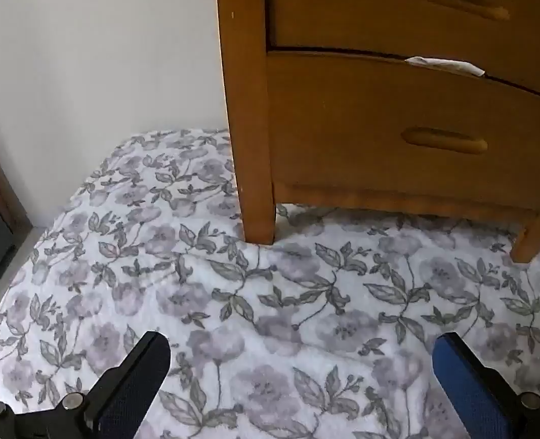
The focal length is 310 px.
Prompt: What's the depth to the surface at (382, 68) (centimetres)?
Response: It's roughly 24.4 centimetres from the lens.

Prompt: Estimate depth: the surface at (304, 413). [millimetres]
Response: The camera is 272 millimetres from the surface at (304, 413).

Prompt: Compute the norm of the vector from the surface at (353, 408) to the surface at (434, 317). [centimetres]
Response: They're about 14.9 centimetres apart.

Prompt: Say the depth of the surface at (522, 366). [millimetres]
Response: About 245 millimetres.

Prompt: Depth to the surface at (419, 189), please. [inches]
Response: Looks like 13.0 inches.

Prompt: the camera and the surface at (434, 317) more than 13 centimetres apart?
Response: yes

